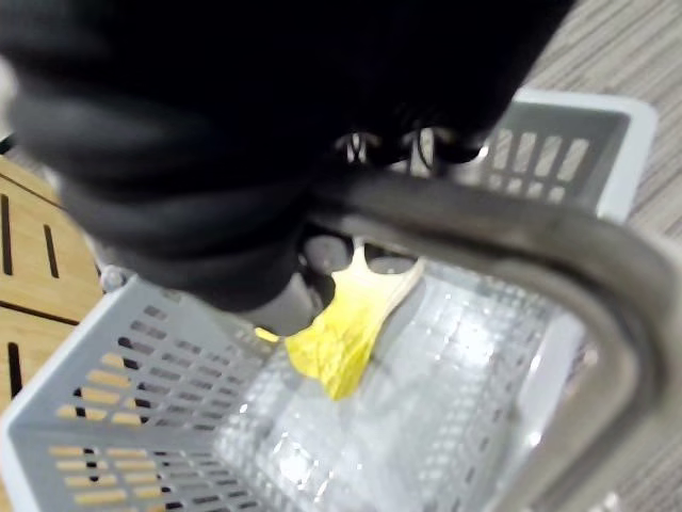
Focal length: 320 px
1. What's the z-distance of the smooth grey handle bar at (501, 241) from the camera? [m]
Approximately 0.05 m.
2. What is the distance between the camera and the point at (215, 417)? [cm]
It's roughly 35 cm from the lens.
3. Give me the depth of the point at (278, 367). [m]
That's 0.36 m.
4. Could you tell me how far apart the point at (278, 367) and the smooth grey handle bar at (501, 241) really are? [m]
Straight line: 0.34 m.
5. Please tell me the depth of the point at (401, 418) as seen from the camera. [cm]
Close to 31 cm.
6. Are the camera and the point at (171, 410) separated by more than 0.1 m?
yes
